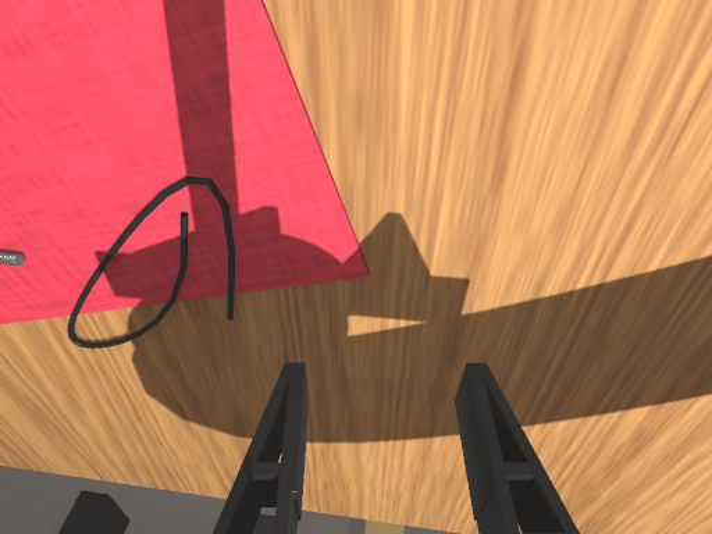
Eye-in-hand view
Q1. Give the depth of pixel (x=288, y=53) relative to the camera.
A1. 155 mm

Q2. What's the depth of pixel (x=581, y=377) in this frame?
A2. 246 mm

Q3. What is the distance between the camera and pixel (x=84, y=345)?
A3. 281 mm

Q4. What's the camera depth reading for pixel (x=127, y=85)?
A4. 168 mm

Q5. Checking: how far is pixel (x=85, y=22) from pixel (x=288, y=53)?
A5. 66 mm

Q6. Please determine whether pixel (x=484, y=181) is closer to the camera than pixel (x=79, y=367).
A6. yes

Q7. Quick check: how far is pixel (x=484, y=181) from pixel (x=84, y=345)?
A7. 242 mm

